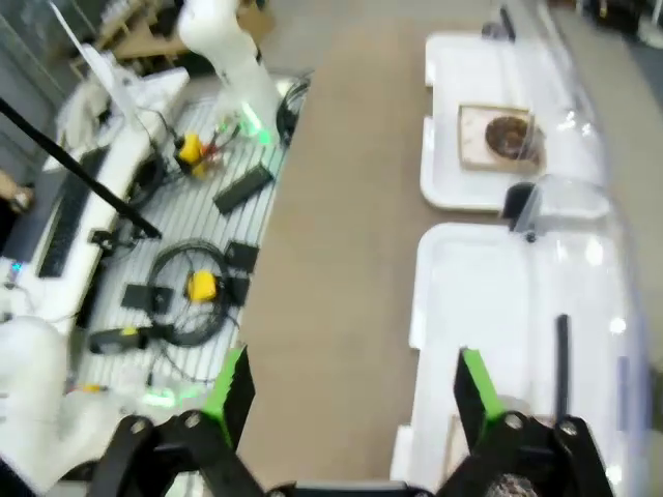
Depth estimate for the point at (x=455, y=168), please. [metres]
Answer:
Approximately 0.571 metres.
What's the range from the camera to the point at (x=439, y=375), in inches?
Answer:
Approximately 17.7 inches.
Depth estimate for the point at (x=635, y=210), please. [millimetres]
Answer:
Approximately 1286 millimetres.
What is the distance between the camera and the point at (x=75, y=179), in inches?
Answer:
Approximately 37.8 inches.
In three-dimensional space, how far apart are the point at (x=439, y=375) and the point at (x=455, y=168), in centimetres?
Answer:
Approximately 32.2 centimetres.
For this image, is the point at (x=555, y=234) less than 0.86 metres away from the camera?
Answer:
Yes.
